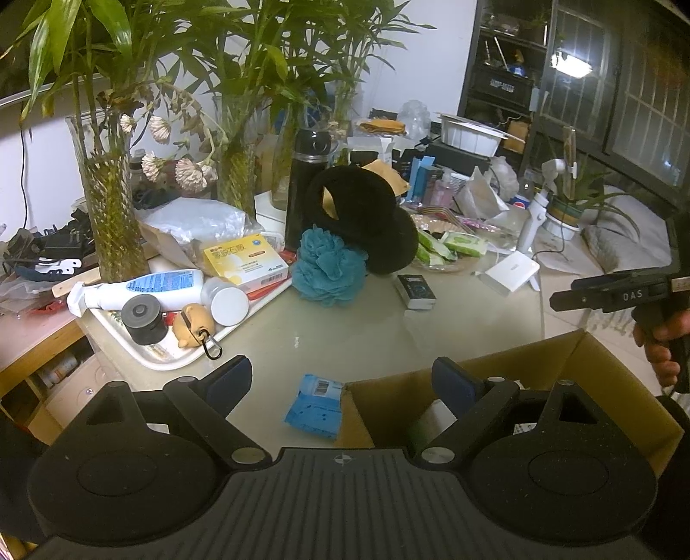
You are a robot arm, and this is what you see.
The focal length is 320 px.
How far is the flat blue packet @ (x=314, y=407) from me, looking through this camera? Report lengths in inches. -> Roughly 12.7 inches.
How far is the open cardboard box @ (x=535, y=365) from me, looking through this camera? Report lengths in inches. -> Roughly 9.2 inches.
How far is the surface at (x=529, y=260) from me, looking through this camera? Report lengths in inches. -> Roughly 25.6 inches.
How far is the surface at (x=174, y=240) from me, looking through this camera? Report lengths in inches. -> Roughly 17.5 inches.
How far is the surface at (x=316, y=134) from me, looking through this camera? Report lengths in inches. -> Roughly 18.4 inches.
